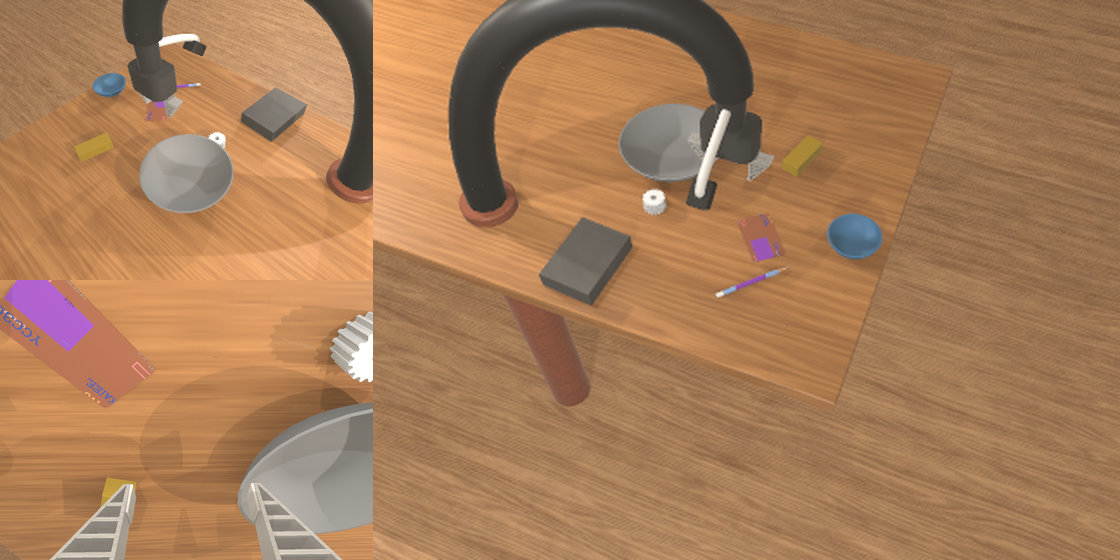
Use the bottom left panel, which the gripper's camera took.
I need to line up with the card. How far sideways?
left 73 millimeters
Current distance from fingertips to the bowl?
around 175 millimeters
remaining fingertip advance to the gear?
around 59 millimeters
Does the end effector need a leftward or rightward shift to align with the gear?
right
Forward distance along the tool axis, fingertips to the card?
around 75 millimeters
